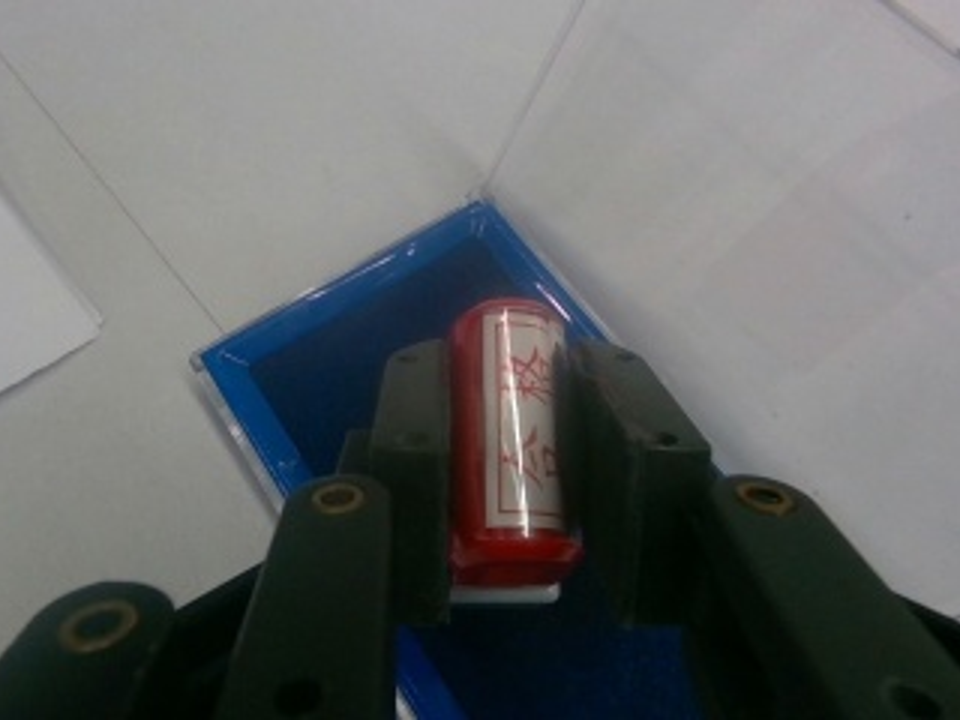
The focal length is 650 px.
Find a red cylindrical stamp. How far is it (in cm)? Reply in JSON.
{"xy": [517, 550], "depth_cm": 8.5}
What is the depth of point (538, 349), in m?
0.10
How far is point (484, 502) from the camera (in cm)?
8.6
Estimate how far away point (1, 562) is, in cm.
14.5
